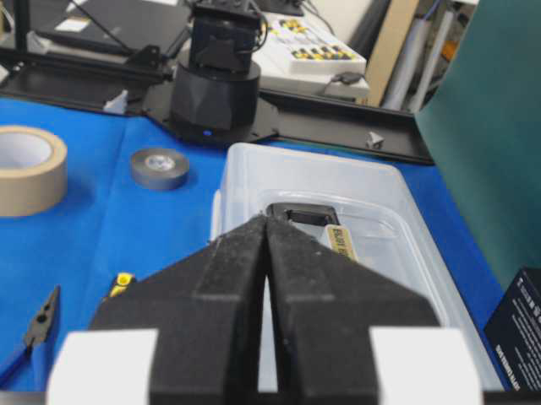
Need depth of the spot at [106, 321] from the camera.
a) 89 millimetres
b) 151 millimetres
a
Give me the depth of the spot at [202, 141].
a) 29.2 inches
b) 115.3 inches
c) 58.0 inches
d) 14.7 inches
a
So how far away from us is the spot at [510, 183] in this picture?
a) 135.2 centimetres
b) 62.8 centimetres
b
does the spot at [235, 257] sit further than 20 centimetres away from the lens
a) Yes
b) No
b
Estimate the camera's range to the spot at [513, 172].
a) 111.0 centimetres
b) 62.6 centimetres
b
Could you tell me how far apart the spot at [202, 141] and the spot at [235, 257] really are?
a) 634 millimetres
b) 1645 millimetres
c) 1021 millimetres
a
